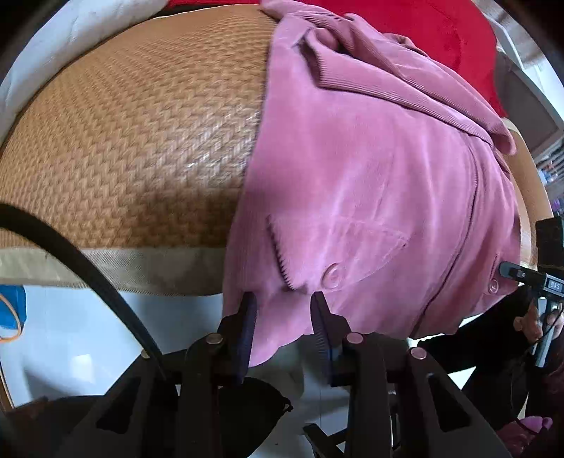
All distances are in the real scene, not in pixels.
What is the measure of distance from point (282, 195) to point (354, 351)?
7.9cm

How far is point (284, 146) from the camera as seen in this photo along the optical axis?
10.6cm

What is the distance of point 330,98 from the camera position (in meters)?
0.154

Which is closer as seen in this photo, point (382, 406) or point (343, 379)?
point (382, 406)

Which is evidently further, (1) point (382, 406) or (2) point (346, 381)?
(2) point (346, 381)

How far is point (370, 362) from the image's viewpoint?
0.055 metres

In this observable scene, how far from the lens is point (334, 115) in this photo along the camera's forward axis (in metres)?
0.156

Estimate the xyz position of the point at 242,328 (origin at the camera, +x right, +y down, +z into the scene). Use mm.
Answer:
(-16, 34, 80)

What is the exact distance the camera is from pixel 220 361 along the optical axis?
0.063 m

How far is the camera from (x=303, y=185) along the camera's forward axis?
0.109m

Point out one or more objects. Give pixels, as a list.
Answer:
- pink corduroy jacket [370, 169]
- woven straw mat [140, 140]
- red blanket [440, 35]
- black cable [88, 275]

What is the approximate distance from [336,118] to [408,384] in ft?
0.601

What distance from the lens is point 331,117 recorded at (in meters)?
0.155

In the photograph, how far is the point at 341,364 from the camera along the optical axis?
6.2 centimetres

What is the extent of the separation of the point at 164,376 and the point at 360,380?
0.198ft

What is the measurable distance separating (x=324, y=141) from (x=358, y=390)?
0.382 feet

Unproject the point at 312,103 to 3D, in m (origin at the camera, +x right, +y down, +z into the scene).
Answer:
(0.026, -0.116, 0.152)

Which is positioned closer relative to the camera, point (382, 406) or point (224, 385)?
point (382, 406)
